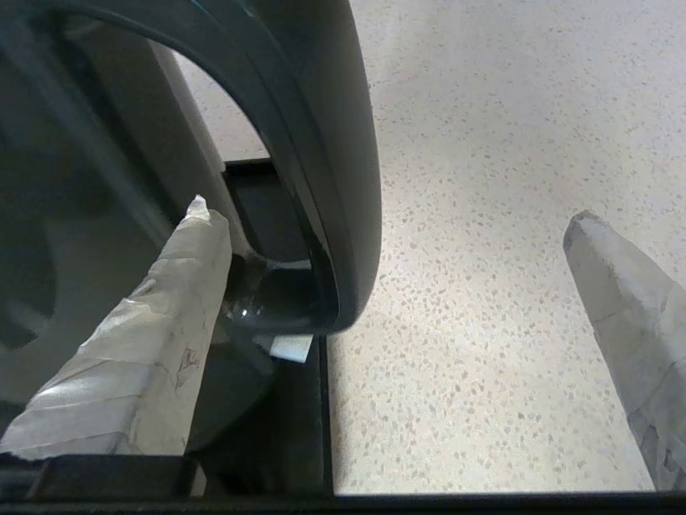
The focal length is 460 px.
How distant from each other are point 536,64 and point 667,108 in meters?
0.106

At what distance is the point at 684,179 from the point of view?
12.06 inches

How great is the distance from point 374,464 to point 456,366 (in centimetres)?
6.7

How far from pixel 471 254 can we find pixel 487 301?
3.4 centimetres

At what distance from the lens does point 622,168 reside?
315 millimetres

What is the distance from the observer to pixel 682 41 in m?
0.383

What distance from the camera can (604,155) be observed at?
0.321 m

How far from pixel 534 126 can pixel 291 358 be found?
0.250 meters

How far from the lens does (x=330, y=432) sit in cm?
24.0

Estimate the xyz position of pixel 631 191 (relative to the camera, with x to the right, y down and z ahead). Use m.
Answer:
(0.197, -0.045, 0.305)

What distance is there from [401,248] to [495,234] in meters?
0.062

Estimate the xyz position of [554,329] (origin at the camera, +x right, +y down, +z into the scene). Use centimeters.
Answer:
(12.1, 4.1, 25.7)

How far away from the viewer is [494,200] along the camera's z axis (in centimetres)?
30.7

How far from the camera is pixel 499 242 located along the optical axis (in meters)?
0.290

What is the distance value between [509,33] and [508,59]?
0.042 m

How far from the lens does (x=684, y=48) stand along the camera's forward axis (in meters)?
0.378

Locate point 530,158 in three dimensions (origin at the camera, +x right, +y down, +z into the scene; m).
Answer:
(0.135, -0.071, 0.325)

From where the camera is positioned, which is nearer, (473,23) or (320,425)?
(320,425)

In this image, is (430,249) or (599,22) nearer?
(430,249)

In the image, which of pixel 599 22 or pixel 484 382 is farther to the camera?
pixel 599 22

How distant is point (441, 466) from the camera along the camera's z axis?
0.225 meters
